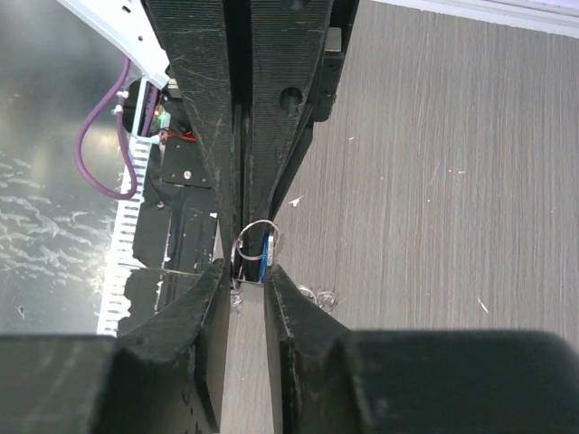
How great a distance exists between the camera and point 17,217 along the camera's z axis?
460 mm

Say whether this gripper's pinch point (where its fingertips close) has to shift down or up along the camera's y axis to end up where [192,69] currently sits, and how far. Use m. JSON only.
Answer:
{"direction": "up", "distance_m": 0.066}

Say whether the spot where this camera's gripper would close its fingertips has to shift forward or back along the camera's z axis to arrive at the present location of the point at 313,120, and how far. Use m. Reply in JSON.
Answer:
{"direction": "forward", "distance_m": 0.033}

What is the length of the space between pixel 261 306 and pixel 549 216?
1.427ft

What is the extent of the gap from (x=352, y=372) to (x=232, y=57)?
0.352 feet

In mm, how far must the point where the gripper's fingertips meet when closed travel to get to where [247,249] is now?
10

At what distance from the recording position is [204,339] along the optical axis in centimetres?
7.5

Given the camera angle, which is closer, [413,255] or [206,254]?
[206,254]

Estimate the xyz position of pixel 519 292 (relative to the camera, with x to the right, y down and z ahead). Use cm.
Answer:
(31.8, 10.5, 56.9)

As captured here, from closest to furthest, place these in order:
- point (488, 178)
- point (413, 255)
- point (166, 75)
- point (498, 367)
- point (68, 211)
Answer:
point (498, 367)
point (166, 75)
point (68, 211)
point (413, 255)
point (488, 178)

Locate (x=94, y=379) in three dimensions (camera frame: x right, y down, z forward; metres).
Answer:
(-0.016, 0.014, 0.031)

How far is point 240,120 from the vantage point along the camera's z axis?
135 mm

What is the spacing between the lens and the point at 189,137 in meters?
0.500

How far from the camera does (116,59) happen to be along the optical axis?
51.3 centimetres

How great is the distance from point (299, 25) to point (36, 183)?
0.486 m

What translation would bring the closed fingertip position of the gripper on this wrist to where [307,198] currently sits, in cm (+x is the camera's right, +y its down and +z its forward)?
(3.9, -4.5, 38.6)

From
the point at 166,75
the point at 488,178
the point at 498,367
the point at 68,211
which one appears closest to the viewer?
the point at 498,367

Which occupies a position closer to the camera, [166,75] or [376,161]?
[166,75]

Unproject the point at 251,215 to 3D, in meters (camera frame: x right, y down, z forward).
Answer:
(-0.015, -0.001, 0.149)

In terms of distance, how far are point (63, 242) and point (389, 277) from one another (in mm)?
426

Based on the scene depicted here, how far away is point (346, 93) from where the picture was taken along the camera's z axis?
22.34 inches

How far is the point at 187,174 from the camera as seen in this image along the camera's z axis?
499 millimetres

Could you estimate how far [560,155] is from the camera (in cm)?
61.2

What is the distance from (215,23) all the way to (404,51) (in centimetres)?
55.5

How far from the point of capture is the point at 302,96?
0.127 meters

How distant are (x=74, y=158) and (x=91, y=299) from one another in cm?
18.3
